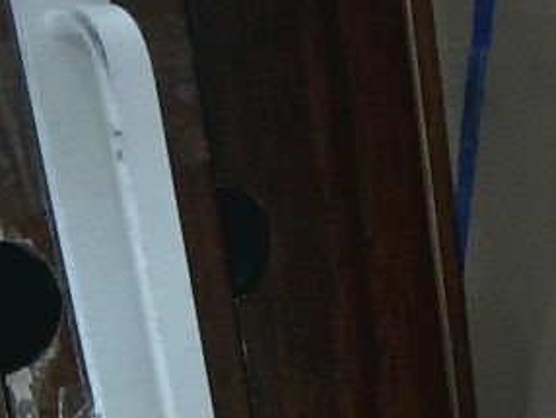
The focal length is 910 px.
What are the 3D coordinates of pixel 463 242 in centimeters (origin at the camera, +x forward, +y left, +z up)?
(37.2, -7.7, -1.4)

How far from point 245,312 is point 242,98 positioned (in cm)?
7.2

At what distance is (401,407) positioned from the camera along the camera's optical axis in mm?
357

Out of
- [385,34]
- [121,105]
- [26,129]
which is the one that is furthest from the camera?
[385,34]

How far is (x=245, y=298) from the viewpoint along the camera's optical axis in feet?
1.021

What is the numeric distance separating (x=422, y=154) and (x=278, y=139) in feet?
0.228

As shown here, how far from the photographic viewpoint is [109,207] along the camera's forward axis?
0.266 meters

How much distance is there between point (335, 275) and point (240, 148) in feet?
0.201

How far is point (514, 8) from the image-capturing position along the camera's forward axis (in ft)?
1.084

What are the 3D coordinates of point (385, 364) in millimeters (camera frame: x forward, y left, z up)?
(351, -42, -61)

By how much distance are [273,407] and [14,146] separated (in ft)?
0.410

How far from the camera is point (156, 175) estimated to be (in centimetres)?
25.0

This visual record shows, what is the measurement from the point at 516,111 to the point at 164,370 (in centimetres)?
16.9

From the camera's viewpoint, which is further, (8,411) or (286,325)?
(286,325)

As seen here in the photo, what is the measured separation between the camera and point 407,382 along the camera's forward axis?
1.173ft

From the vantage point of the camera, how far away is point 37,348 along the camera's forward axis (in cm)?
27.0

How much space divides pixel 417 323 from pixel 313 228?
0.066 metres

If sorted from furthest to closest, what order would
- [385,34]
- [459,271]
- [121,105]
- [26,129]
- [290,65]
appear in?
[459,271]
[385,34]
[290,65]
[26,129]
[121,105]

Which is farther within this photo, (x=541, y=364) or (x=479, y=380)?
(x=479, y=380)

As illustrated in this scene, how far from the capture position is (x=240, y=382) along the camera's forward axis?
1.018 feet

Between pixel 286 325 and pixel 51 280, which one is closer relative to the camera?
pixel 51 280

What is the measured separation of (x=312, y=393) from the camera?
0.330 metres

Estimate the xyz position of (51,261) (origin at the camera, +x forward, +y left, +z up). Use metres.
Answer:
(0.269, 0.064, -0.015)
